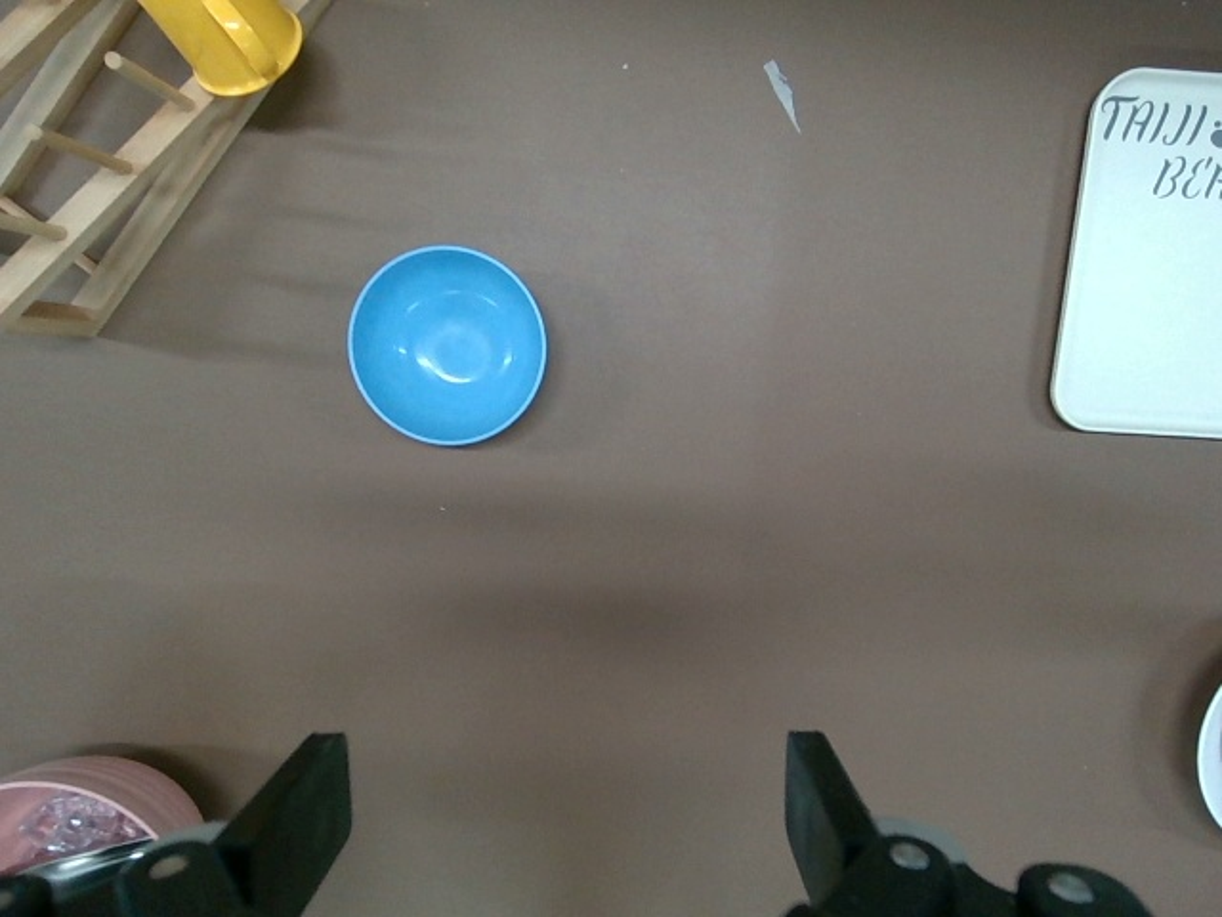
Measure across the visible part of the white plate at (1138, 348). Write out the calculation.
Real size ≈ 27.0 cm
Edge pixels: (1137, 69), (1137, 432)
Apparent size = 432 - 69 = 363 px
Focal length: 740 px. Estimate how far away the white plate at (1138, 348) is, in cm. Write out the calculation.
Distance from the camera = focal length × real size / apparent size = 740 × 27.0 / 363 = 55.0 cm
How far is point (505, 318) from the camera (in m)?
0.54
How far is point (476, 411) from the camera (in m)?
0.55
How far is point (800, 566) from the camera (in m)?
0.59
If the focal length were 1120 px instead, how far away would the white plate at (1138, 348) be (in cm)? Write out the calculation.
Distance from the camera = focal length × real size / apparent size = 1120 × 27.0 / 363 = 83.3 cm
